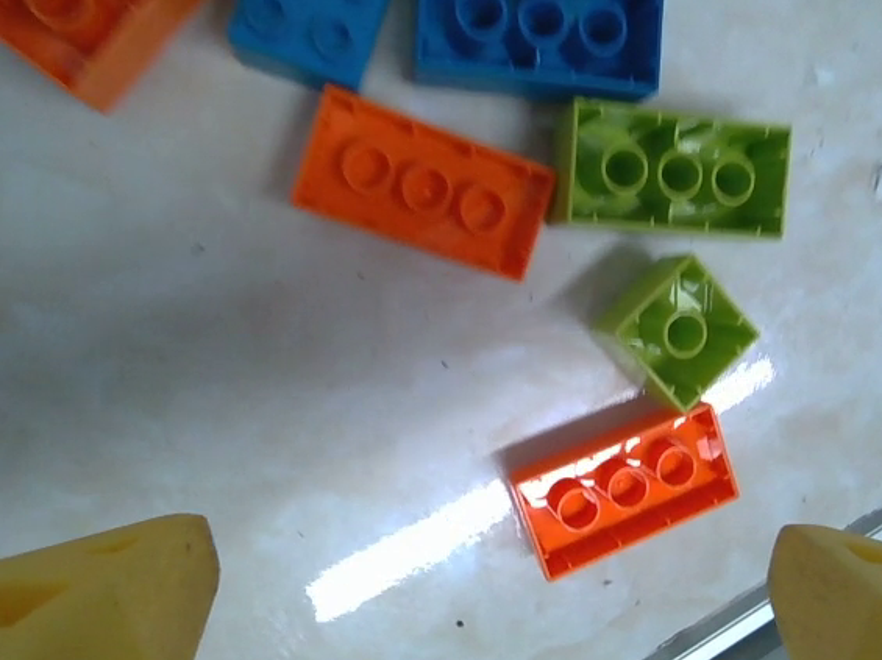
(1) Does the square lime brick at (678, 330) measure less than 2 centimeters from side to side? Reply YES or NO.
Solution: NO
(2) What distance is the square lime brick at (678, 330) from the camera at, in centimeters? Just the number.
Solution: 17
